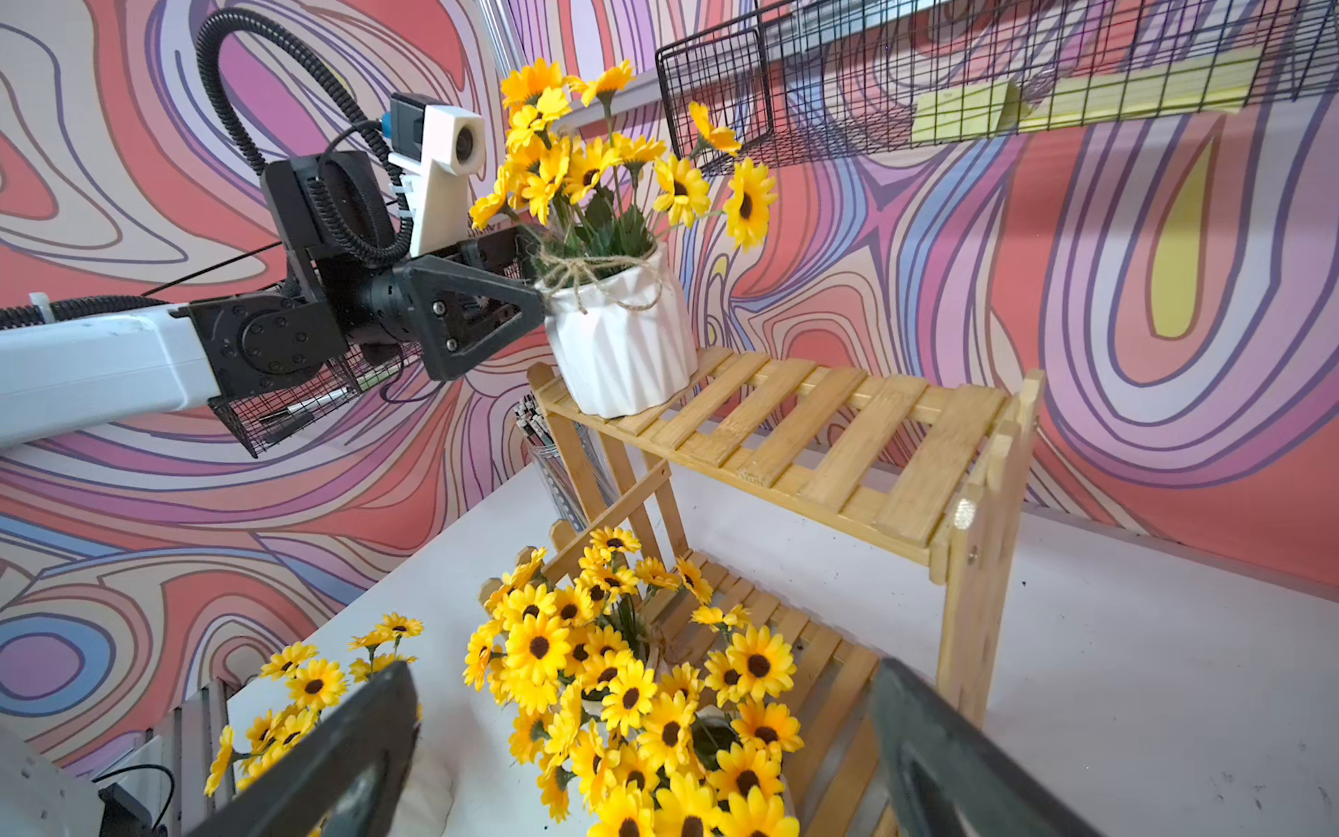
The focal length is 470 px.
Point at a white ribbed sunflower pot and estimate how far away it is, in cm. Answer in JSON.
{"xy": [625, 356], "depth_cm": 27.8}
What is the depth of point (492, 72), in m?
0.707
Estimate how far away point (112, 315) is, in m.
0.287
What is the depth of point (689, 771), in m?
0.237
